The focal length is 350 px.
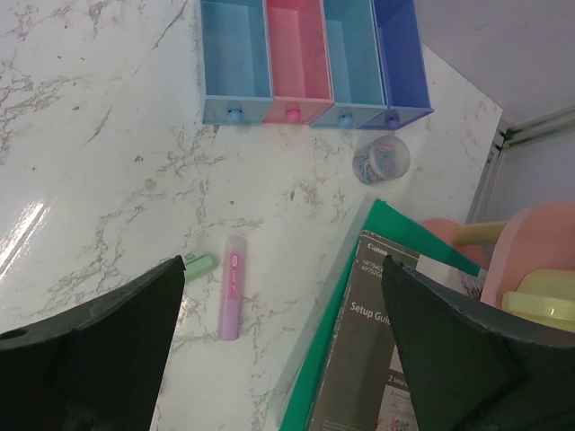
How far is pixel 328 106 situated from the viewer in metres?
0.419

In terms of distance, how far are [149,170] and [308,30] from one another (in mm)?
274

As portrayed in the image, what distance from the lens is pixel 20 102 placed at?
14.53 inches

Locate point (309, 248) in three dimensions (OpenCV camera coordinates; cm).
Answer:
(3.1, 4.2, 46.4)

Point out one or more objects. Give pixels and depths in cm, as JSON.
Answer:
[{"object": "containers", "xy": [273, 111], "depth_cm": 42.1}, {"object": "dark green book", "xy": [314, 363], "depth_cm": 40.9}, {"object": "pink bar", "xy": [231, 289], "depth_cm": 40.7}]

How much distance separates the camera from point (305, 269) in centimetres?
46.0

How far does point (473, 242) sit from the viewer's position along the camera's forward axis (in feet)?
1.598

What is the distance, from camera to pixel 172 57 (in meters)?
0.429

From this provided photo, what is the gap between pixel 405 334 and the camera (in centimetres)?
11.9

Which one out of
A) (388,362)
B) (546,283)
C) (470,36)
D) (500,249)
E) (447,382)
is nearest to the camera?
(447,382)

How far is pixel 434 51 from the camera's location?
578 millimetres

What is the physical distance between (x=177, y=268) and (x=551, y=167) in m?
0.644

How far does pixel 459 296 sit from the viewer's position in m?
0.099

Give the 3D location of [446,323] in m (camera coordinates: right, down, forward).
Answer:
(0.041, 0.027, 0.089)

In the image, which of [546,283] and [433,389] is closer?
[433,389]

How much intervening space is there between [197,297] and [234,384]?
0.370 feet

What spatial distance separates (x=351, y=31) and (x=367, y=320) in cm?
39.6

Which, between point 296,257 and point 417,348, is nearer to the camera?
point 417,348
